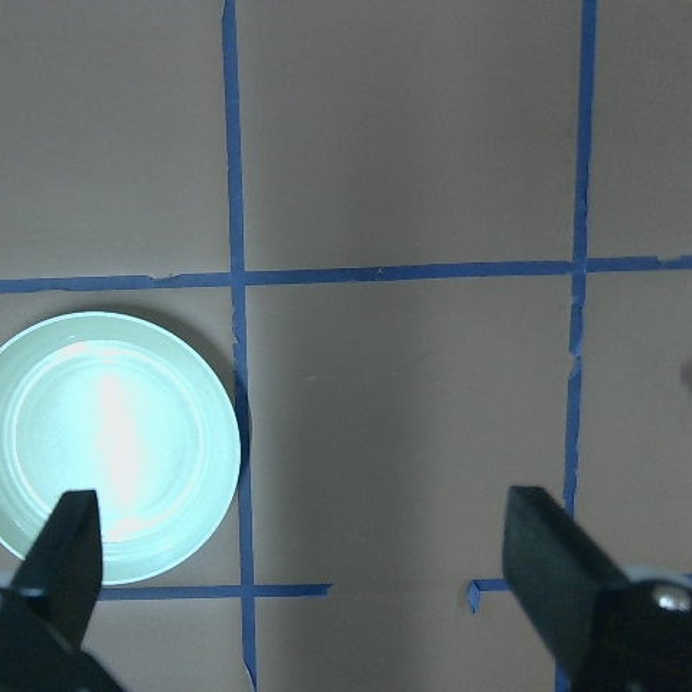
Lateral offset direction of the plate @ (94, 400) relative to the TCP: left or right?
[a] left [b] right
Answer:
a
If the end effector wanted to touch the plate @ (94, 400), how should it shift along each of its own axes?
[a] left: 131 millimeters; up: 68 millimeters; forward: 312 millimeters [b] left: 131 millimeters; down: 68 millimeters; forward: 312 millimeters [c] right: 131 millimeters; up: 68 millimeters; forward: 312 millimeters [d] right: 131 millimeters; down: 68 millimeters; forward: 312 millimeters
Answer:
b
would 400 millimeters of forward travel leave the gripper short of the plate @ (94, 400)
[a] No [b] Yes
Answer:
a
